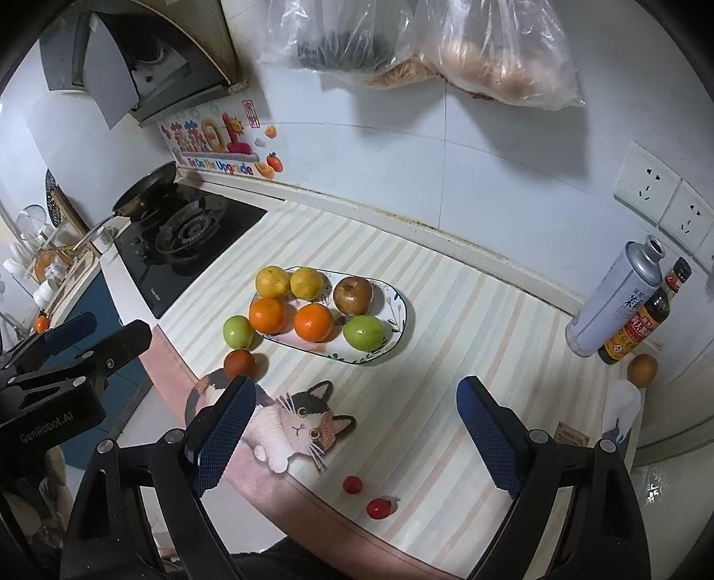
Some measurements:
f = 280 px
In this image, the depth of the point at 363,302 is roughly 0.416 meters.
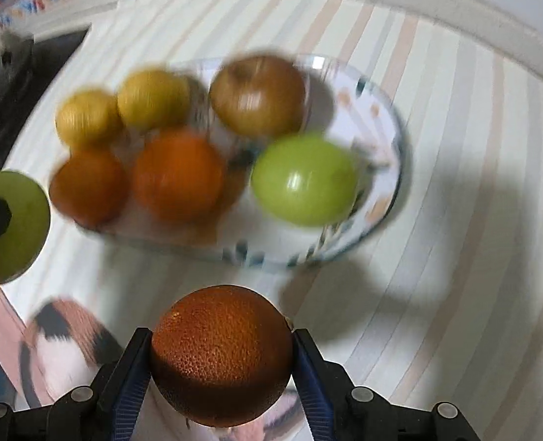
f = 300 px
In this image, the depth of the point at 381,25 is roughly 0.234 meters.
